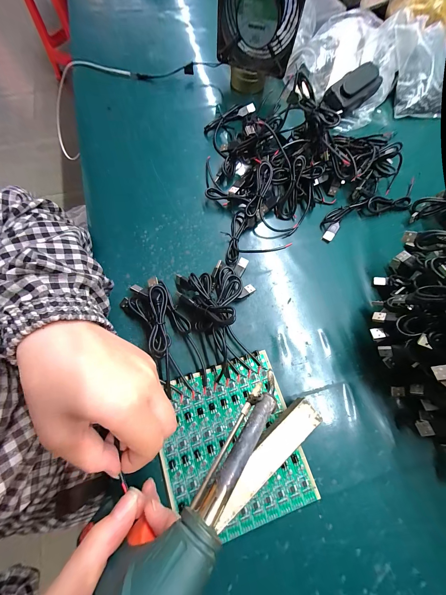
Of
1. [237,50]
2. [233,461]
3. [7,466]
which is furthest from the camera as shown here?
[237,50]

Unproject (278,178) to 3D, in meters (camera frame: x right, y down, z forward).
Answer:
(0.081, -0.172, 0.327)

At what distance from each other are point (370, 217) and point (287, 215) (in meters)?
0.13

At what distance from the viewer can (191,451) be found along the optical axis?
0.771 feet

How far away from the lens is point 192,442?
23.8 centimetres

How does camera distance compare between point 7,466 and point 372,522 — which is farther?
point 372,522

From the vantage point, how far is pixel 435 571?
22.0 cm

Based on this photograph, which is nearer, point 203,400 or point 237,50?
point 203,400

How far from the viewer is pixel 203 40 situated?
0.47m

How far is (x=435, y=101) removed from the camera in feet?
1.31

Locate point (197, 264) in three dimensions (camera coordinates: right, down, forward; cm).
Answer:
(-3.4, -4.5, 30.8)

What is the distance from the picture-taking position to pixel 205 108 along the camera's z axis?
15.73 inches

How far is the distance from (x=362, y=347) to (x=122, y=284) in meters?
0.32

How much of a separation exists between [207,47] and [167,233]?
1.552ft

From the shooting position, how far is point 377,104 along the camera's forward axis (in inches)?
15.92

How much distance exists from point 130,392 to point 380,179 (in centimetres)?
44.6

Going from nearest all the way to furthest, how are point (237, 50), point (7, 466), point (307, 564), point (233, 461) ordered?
point (233, 461), point (7, 466), point (307, 564), point (237, 50)

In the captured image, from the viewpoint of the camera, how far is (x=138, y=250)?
31.0cm

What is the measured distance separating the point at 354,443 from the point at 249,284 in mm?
215

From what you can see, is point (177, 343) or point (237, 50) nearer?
point (177, 343)

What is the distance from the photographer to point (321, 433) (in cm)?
25.3

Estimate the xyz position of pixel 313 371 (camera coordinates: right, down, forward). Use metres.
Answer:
(0.109, 0.089, 0.272)

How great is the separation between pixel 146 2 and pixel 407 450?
2.897ft
